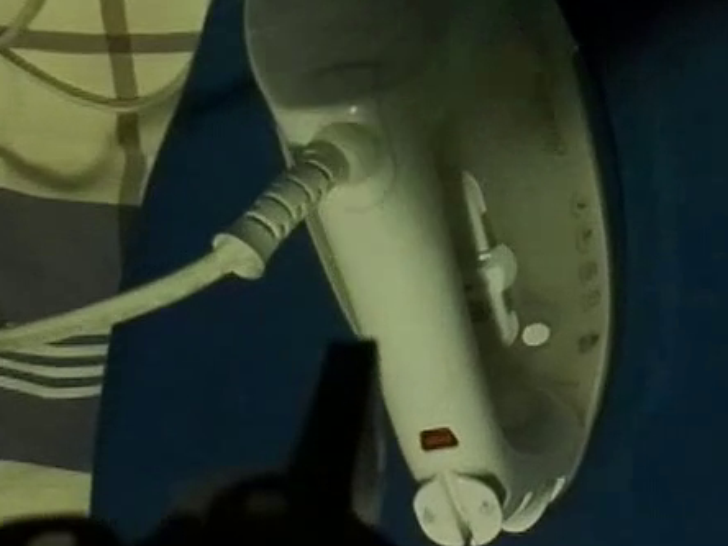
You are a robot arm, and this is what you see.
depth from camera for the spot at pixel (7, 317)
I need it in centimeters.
Somewhere near 54.8 centimeters.
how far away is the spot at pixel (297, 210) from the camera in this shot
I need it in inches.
About 12.4 inches from the camera.
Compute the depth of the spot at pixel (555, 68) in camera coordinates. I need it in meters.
0.391 meters from the camera.
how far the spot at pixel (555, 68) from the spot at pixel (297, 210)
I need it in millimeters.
~122 millimeters
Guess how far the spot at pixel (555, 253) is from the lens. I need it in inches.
Approximately 16.0 inches.
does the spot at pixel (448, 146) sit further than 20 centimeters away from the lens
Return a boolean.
true
